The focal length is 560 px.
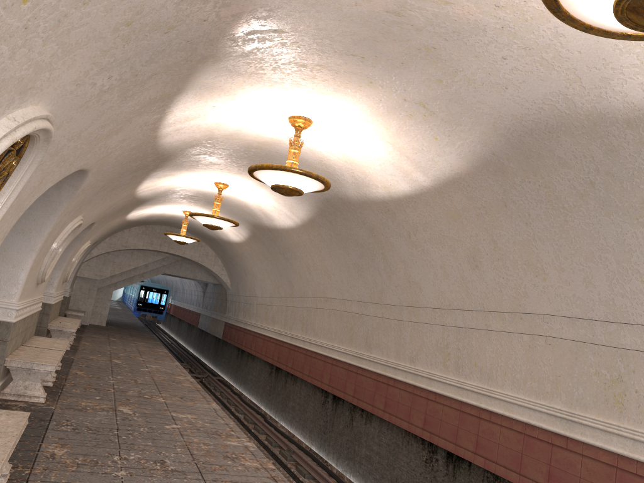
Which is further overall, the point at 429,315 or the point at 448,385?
the point at 429,315

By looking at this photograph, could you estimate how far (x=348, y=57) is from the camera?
194 inches

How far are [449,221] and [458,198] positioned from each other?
51cm

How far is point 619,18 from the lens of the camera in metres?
2.27

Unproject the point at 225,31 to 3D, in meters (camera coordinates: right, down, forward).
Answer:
(-0.70, -1.53, 4.06)

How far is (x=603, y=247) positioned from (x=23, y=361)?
693cm

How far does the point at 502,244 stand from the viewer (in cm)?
636

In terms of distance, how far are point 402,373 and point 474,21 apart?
19.7ft

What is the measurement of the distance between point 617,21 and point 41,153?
3389mm

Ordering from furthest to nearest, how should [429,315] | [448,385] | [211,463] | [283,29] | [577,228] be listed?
[429,315] > [448,385] > [211,463] > [577,228] > [283,29]

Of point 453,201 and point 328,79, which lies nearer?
point 328,79

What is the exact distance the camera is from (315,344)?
40.7 ft

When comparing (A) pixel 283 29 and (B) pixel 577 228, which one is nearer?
(A) pixel 283 29

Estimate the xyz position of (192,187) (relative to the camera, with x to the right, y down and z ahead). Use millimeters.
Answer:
(-2753, -1153, 11824)

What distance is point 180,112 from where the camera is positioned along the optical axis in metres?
5.96

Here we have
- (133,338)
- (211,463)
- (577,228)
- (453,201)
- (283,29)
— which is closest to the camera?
(283,29)

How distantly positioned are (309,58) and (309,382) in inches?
345

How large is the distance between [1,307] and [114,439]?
240cm

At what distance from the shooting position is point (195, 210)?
15.3 m

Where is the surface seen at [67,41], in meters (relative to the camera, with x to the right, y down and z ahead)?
(-1.28, -1.00, 2.81)

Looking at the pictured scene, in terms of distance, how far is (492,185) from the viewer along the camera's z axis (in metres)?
5.95

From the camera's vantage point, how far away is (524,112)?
484 cm

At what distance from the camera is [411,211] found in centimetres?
761
